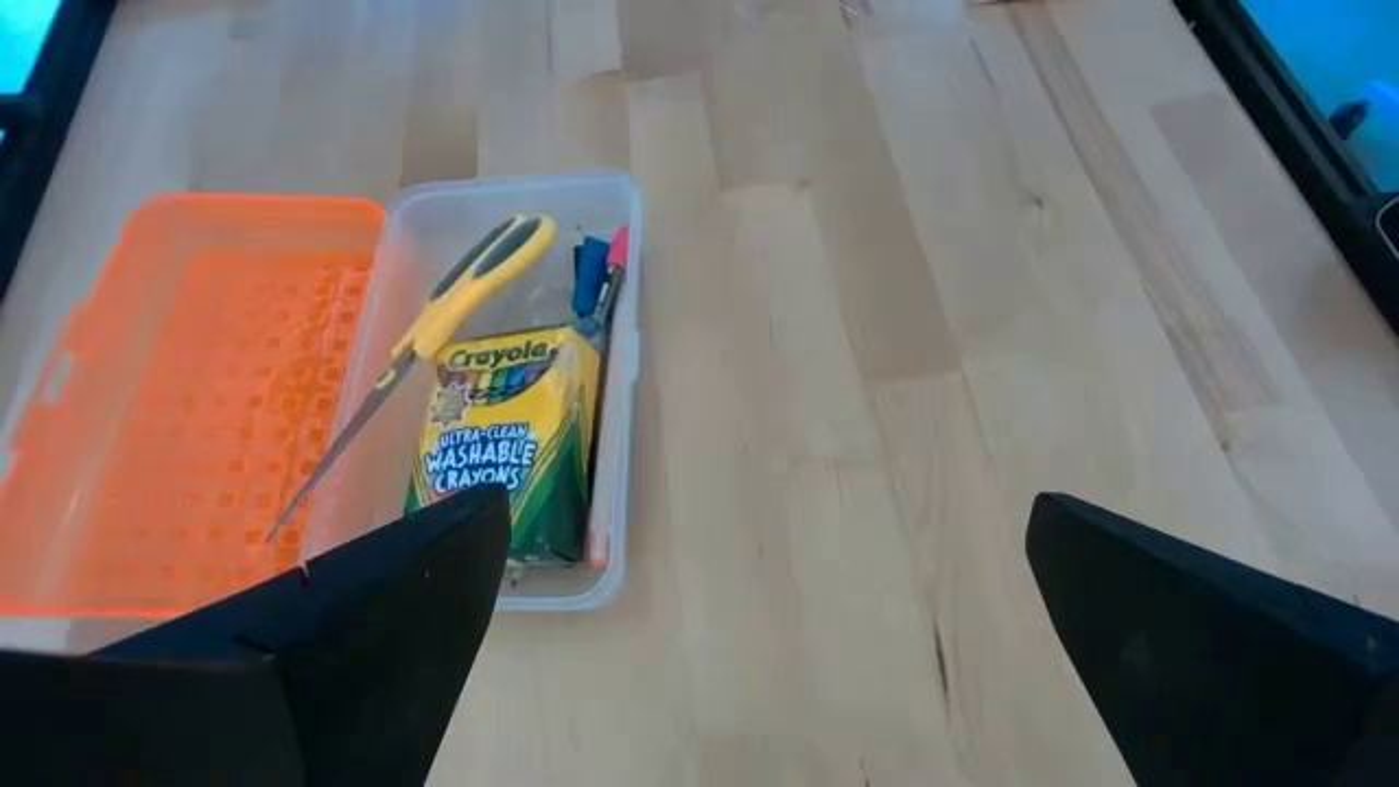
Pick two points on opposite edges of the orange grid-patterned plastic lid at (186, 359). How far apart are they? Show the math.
True size ≈ 22.5 cm
Edge pixels: (121, 616), (228, 195)
Size in the image = √((228 - 121)² + (616 - 195)²) = 434 px
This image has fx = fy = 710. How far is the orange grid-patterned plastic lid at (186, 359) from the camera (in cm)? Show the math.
Distance from the camera = focal length · true size / size in the image = 710 · 22.5 / 434 = 36.8 cm
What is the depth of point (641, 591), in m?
0.299
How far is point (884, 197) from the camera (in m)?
0.374
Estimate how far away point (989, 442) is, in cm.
30.9
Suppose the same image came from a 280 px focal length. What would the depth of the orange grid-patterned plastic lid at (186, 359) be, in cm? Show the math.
Distance from the camera = focal length · true size / size in the image = 280 · 22.5 / 434 = 14.5 cm
